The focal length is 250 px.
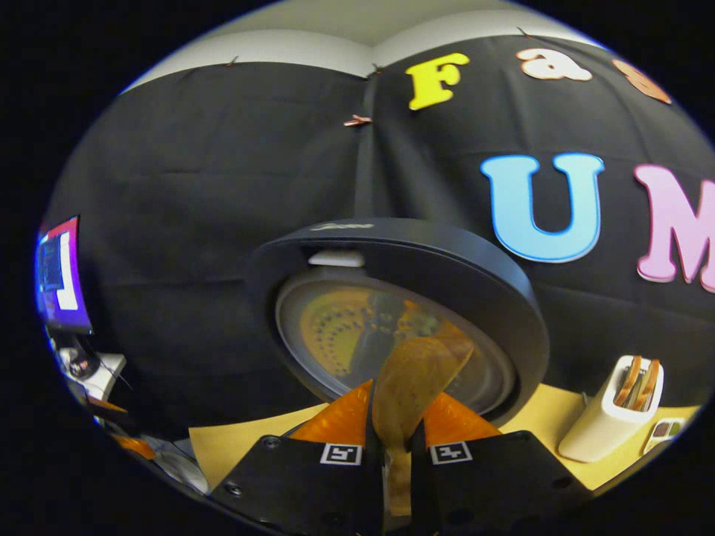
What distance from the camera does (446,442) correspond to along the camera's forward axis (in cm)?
6.2

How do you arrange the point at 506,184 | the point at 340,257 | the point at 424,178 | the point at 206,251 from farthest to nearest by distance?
the point at 206,251
the point at 424,178
the point at 506,184
the point at 340,257

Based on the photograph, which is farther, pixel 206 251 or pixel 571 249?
pixel 206 251

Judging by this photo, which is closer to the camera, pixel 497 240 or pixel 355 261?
pixel 355 261

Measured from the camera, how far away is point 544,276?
0.45 metres

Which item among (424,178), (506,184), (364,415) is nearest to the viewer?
(364,415)

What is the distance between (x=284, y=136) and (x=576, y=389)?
1377 mm

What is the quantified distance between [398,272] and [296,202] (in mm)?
868

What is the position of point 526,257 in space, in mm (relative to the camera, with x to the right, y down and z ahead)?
(410, -33, 483)

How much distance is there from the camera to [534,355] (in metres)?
0.08

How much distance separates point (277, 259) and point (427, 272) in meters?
0.09

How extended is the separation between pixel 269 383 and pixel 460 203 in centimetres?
108.5

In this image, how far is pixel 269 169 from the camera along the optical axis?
802mm

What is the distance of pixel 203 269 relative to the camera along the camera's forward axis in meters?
0.76

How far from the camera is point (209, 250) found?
29.84 inches

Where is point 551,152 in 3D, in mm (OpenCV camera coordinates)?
(457, -334, 375)

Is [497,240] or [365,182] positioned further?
[365,182]

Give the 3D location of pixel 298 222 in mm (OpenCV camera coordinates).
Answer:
(-233, -200, 899)

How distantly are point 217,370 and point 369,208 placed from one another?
99.4cm

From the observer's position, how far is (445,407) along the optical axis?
85 mm

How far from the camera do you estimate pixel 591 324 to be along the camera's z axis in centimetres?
34.0

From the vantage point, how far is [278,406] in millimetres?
863

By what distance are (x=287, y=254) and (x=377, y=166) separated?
0.82 m
